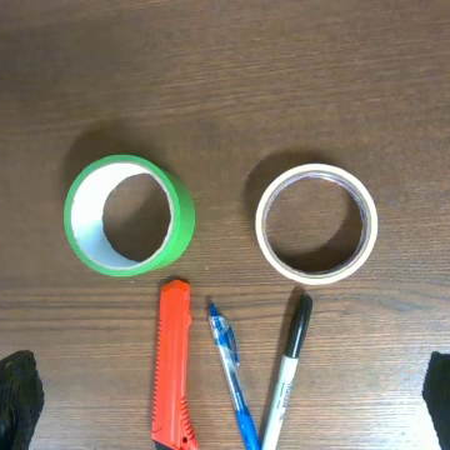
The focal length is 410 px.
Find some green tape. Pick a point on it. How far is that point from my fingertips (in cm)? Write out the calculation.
Where the fingertips would meet: at (235, 372), depth ≈ 9.5 cm
Green tape: at (105, 174), depth ≈ 31.5 cm
Forward = object depth - fingertip depth = 31.5 - 9.5 = 22.0 cm
Right of the fingertips ≈ -10.2 cm
Down from the fingertips ≈ -7.3 cm
Straight-line distance = √(forward² + right² + down²) = √(22.0² + (-10.2)² + (-7.3)²) = 25.3 cm
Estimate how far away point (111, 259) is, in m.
0.323
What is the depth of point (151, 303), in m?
0.344
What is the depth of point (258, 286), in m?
0.333
